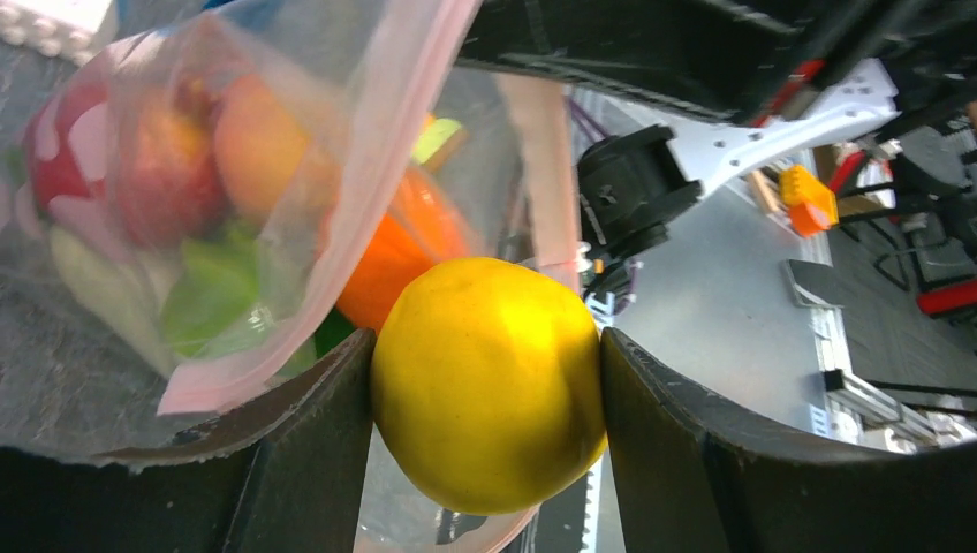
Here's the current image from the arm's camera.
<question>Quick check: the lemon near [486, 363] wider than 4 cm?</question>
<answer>yes</answer>
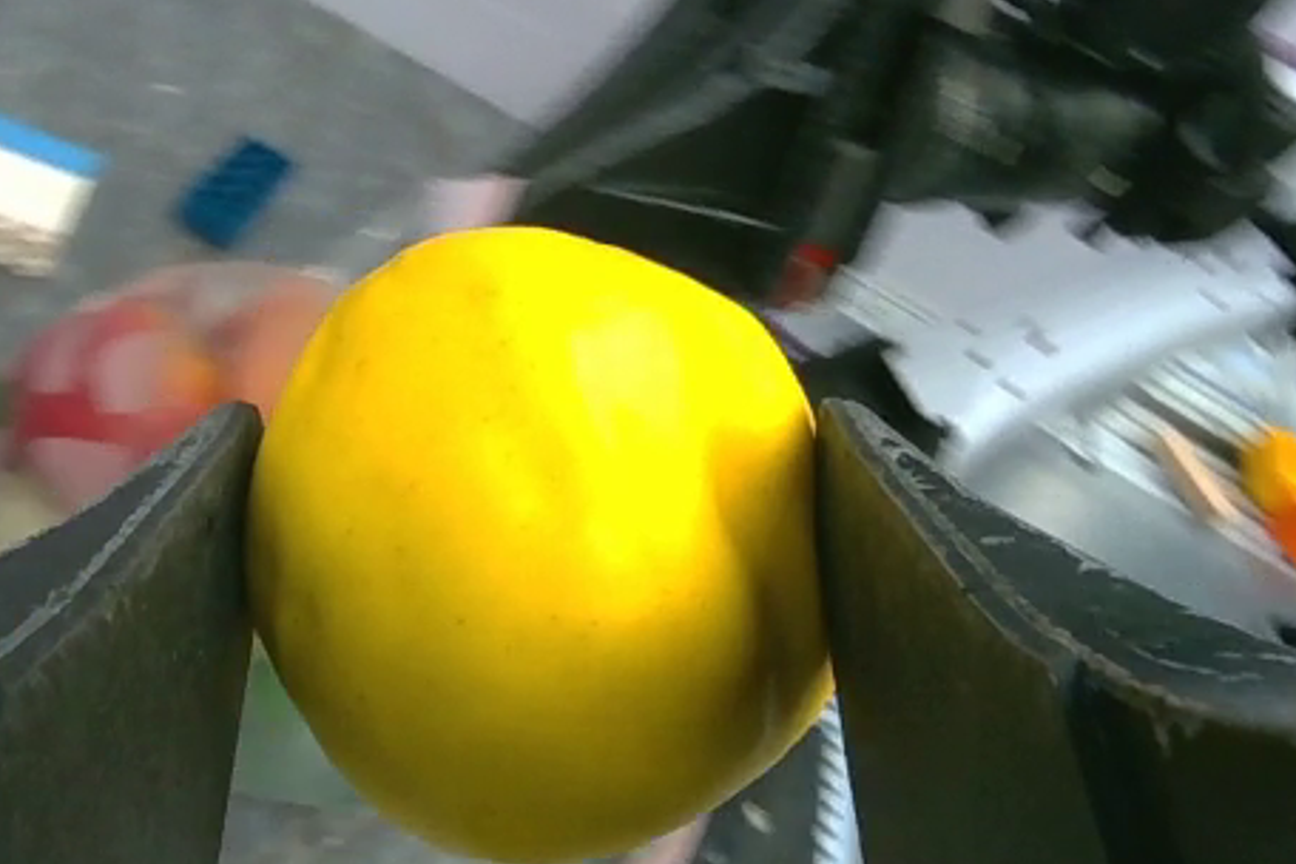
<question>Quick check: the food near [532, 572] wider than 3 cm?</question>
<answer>yes</answer>
